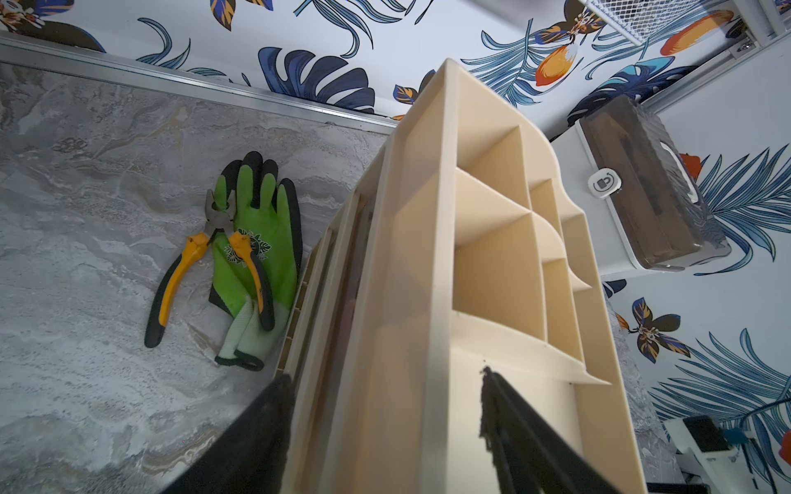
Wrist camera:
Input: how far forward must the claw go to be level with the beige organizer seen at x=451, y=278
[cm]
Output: 1.4 centimetres
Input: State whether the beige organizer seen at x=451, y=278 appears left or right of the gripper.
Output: Right
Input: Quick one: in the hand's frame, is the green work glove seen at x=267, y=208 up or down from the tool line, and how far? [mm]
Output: 40 millimetres down
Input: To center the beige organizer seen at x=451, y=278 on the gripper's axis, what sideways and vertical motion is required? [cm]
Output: 2.1 centimetres to the right / 3.4 centimetres up
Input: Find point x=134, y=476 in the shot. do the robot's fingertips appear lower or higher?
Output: Higher
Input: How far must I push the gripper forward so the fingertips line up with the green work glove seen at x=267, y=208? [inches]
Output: 10.0 inches
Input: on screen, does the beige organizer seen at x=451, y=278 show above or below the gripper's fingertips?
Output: Above
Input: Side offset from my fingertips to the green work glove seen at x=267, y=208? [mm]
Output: 149 millimetres to the left
